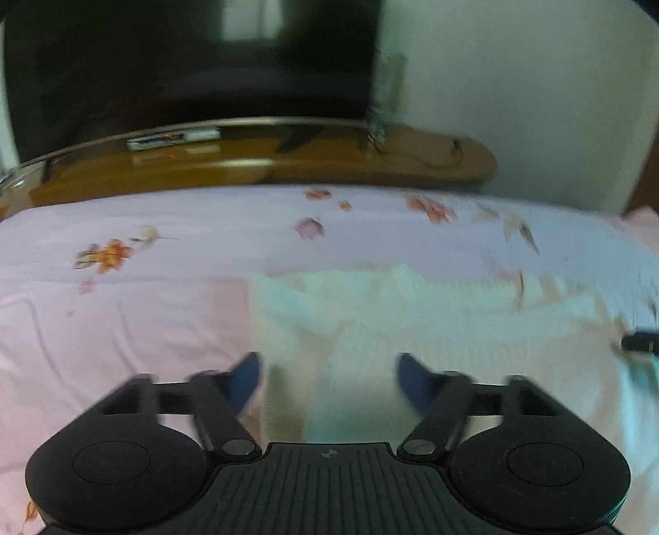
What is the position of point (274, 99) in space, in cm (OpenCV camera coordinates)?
(-13.7, -47.2, 67.7)

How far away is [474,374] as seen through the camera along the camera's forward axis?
0.209 meters

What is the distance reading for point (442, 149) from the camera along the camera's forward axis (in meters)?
0.853

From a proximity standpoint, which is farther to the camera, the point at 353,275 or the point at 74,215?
the point at 74,215

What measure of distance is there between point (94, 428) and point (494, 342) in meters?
0.270

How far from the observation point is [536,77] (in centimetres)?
80.9

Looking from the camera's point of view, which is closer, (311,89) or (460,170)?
(311,89)

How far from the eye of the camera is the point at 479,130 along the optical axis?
3.238ft

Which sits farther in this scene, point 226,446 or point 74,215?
point 74,215

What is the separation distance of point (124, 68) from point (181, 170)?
1.216 feet

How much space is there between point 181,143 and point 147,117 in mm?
133

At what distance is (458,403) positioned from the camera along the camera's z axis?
79mm

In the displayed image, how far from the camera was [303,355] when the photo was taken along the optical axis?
8.34 inches

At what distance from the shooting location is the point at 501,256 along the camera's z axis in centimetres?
33.3

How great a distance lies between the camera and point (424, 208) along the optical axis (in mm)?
389

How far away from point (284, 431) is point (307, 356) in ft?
0.190

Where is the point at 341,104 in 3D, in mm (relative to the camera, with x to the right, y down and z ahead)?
(32, -464, 699)

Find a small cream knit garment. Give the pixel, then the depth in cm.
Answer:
(412, 321), 24.3 cm

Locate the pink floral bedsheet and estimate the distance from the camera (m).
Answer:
(123, 321), 0.215 m
